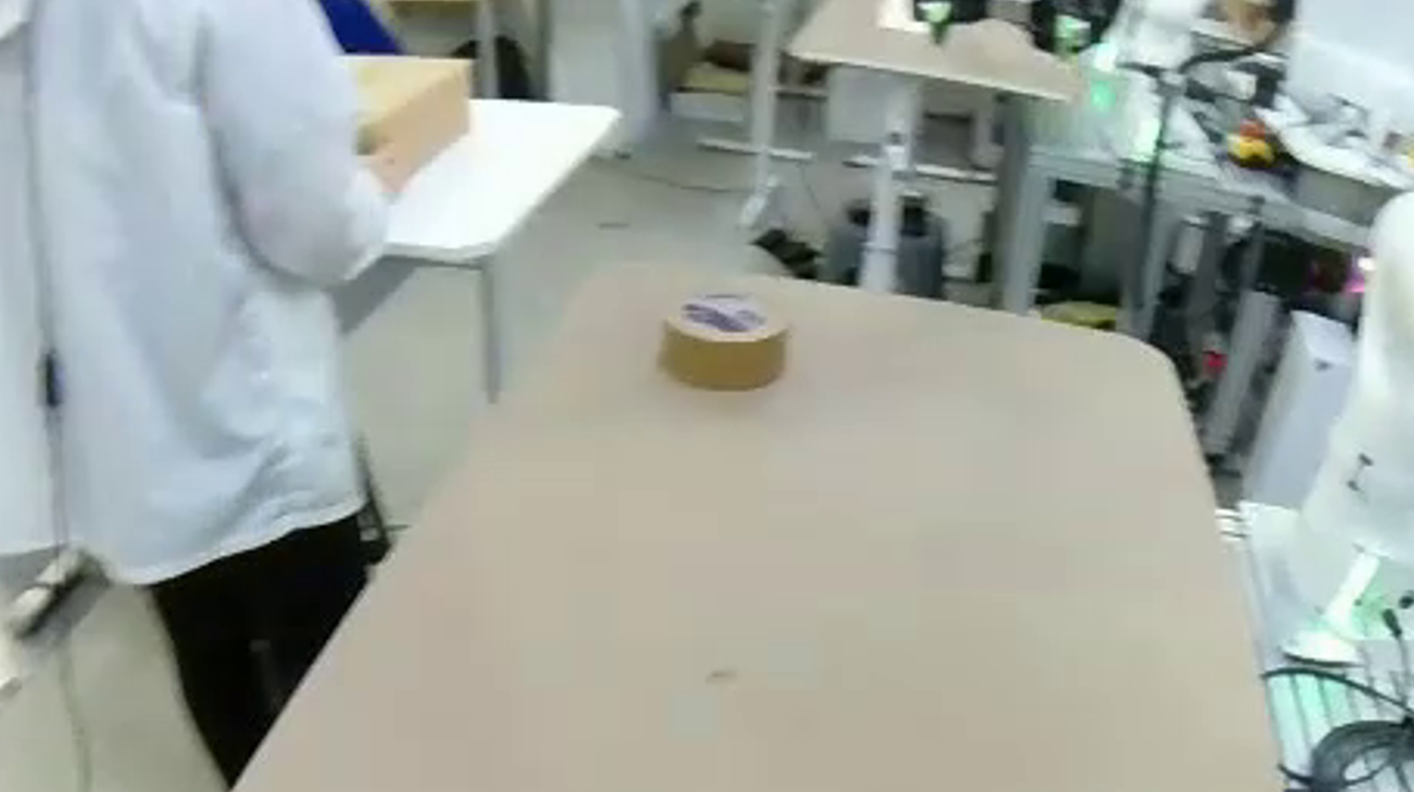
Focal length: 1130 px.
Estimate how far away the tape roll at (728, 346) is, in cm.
95.3
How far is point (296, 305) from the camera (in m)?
0.948
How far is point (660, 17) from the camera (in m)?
3.958
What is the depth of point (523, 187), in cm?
133.9
